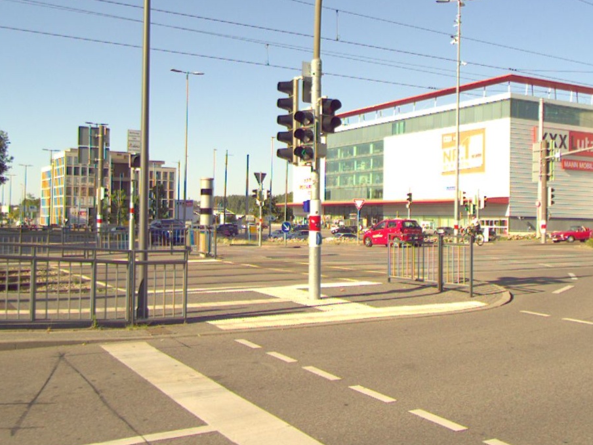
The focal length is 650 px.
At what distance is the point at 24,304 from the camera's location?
28.1ft

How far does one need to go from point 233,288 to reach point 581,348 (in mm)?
5445

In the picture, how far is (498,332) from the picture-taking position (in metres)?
8.15

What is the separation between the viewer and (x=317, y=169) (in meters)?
10.6

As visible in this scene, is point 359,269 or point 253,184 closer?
point 359,269

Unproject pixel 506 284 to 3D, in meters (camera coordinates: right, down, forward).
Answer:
(3.98, 1.13, 12.70)

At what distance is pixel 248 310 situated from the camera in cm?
902

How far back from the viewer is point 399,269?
50.3ft

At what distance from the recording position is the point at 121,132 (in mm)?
18248

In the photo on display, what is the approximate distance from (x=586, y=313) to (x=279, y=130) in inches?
207

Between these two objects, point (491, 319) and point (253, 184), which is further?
point (253, 184)

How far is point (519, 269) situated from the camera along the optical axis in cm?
1595

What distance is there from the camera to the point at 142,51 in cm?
815

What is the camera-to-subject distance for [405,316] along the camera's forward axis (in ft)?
29.9

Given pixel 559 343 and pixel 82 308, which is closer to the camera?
pixel 559 343

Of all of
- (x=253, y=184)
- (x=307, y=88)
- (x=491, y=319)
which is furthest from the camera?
(x=253, y=184)

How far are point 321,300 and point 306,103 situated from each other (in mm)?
3018

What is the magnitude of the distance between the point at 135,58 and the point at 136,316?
10.1 feet

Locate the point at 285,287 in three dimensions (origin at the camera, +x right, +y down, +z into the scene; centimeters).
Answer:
(-21, 108, 1141)

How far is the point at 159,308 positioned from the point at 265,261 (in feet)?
27.5

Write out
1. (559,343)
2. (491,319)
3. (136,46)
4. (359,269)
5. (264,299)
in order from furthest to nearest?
(359,269) → (264,299) → (491,319) → (136,46) → (559,343)

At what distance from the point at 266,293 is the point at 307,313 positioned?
73.4 inches

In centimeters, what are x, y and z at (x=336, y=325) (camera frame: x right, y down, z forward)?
(49, 125, 828)
